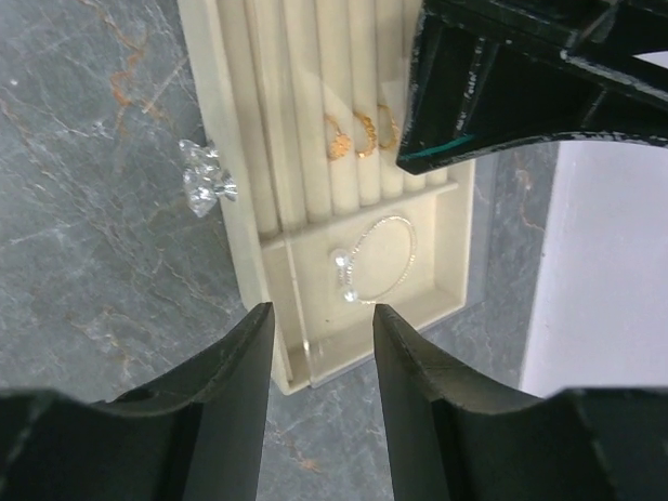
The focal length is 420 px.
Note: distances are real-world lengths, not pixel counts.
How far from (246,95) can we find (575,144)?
415 millimetres

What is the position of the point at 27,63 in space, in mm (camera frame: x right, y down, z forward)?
(-145, -88, 197)

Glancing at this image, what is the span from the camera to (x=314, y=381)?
0.23 meters

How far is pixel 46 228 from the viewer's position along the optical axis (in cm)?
22.5

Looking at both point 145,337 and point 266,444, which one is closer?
point 145,337

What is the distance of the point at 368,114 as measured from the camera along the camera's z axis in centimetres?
20.2

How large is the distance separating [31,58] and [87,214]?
0.260ft

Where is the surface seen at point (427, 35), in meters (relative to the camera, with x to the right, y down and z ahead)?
(0.032, -0.075, 0.147)

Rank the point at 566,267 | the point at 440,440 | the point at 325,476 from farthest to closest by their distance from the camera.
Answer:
the point at 566,267 > the point at 325,476 > the point at 440,440

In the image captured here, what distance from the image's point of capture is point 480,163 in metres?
0.39

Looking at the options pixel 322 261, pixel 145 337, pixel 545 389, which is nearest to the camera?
pixel 322 261

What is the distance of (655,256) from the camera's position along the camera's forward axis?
0.43 meters

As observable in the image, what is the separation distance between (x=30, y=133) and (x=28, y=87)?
0.02 metres

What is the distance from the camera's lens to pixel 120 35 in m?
0.21

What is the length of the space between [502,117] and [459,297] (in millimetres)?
144

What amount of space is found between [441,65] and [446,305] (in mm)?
157

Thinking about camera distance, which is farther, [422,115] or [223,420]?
[422,115]

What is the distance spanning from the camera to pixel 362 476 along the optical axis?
474 mm

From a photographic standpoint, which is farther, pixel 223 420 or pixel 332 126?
pixel 332 126

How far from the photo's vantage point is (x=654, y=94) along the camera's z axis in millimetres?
115

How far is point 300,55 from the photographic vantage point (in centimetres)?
17.5

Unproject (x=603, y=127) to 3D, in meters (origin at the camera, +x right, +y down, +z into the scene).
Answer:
(0.083, -0.038, 0.130)

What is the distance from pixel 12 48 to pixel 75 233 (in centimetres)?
9.3
